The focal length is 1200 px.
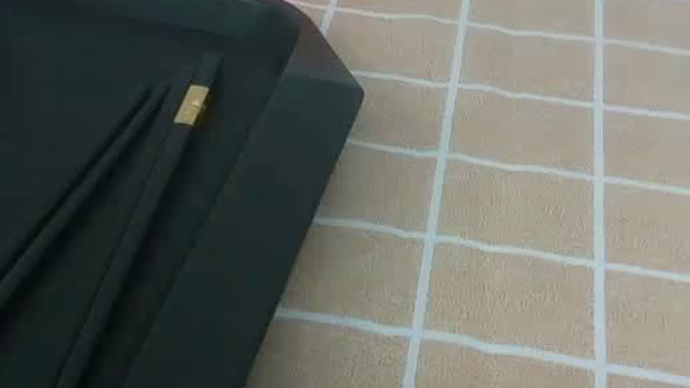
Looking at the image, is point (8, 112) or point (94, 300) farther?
point (8, 112)

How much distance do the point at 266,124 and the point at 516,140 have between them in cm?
9.0

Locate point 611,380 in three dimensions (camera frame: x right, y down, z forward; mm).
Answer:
(69, 49, 319)

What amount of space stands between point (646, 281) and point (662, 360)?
3.1 cm

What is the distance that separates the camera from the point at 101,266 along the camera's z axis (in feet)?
1.08

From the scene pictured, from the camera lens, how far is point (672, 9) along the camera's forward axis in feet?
1.52

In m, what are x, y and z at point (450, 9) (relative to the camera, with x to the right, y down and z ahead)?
(0.038, -0.068, 0.453)

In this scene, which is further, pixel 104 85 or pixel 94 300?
pixel 104 85

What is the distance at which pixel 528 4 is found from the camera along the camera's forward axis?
45.9 centimetres

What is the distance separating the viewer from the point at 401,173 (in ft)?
1.24

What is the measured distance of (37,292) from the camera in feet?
1.05

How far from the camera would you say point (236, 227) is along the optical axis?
31.7 centimetres

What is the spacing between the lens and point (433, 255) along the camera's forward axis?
13.79 inches

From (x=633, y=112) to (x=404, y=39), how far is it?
83mm

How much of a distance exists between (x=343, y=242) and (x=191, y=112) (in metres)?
0.07

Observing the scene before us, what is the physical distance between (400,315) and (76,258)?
0.301 ft

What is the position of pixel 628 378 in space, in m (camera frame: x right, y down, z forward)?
(0.074, 0.048, 0.321)

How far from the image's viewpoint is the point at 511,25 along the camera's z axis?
44.6 cm

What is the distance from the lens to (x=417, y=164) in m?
0.38

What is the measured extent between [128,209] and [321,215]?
0.190 ft
